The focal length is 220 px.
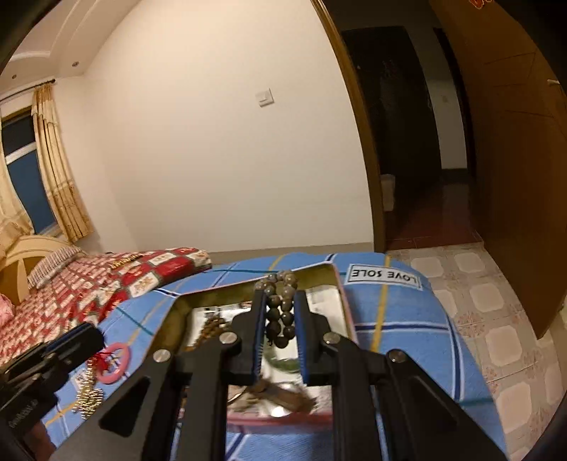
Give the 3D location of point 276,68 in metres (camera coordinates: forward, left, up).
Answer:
(0.889, 0.001, 0.931)

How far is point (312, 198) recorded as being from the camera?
1233 millimetres

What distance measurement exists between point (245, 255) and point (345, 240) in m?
0.731

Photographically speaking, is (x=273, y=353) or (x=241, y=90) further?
(x=241, y=90)

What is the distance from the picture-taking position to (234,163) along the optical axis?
4.136ft

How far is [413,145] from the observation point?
80.91 inches

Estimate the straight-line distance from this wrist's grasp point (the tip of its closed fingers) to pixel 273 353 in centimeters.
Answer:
8.4

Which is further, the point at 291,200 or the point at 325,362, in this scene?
the point at 291,200

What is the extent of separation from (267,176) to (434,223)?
132.2 centimetres

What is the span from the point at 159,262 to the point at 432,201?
2.224m

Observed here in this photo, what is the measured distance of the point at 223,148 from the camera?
1.228 m

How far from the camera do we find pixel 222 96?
1.054m

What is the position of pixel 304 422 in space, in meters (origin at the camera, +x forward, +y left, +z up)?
(0.096, -0.016, -0.107)

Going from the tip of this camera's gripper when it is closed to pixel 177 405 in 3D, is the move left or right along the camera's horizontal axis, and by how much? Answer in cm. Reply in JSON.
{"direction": "left", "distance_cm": 3.6}

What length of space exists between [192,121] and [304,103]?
2.395 feet

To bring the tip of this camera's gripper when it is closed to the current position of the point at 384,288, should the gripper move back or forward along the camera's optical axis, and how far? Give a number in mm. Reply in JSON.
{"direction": "forward", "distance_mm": 86}

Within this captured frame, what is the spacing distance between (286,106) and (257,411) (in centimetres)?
122.0

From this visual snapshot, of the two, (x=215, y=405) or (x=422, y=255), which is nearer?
(x=215, y=405)

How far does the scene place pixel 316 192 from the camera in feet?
3.965

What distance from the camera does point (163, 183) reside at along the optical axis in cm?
150.5

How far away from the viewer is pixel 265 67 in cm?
90.0

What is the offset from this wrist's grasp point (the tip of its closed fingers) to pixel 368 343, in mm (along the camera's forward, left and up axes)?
(36, -79, -53)

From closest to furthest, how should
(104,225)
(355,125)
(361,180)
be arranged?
(355,125) → (361,180) → (104,225)

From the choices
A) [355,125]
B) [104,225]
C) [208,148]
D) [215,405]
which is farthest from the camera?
[104,225]

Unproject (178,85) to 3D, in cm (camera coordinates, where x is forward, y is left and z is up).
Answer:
(106.6, 65.8, 104.7)

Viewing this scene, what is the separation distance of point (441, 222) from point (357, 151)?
99.9 centimetres

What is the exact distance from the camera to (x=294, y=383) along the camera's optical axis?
0.508ft
